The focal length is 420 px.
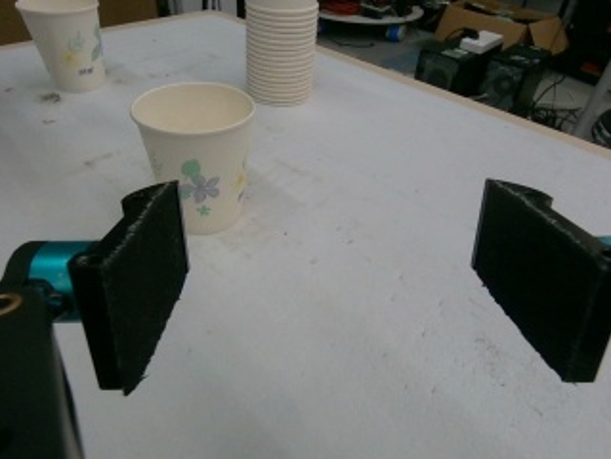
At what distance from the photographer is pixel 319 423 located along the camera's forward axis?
0.190 m

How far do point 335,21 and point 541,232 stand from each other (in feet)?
10.885

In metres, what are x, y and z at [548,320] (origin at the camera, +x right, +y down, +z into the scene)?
(0.050, 0.018, 0.085)

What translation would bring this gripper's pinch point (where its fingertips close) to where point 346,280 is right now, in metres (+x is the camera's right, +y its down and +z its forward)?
(0.019, 0.025, 0.145)

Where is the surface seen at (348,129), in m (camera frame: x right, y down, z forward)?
(0.042, -0.099, 0.410)

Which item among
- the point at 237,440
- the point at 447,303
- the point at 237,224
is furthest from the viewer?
the point at 237,224

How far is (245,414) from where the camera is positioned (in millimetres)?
191

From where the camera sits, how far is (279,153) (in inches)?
14.41

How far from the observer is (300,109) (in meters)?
0.436

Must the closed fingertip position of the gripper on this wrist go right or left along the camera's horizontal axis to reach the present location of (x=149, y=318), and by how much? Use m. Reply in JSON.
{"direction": "left", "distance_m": 0.039}

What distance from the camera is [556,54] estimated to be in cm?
245.8

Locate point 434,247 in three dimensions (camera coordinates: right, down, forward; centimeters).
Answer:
(8.8, 1.2, 28.6)

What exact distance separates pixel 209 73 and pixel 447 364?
423mm

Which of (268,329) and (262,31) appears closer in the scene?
(268,329)

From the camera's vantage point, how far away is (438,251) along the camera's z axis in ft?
0.931

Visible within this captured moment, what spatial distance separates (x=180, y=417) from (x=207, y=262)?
0.320 ft

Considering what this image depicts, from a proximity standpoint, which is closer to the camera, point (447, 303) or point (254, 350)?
point (254, 350)

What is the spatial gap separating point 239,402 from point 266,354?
28 millimetres

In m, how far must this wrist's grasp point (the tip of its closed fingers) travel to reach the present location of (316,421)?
0.113

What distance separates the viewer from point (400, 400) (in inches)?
7.93

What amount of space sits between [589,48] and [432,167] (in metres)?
2.629

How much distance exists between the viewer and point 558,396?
209mm

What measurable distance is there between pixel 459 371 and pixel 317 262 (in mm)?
103

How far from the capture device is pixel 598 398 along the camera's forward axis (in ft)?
0.690

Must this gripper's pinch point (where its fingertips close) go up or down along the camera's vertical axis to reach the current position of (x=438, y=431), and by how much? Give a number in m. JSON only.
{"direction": "down", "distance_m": 0.086}

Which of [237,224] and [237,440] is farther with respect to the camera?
[237,224]

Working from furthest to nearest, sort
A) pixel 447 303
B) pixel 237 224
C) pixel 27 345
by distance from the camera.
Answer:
pixel 237 224, pixel 447 303, pixel 27 345
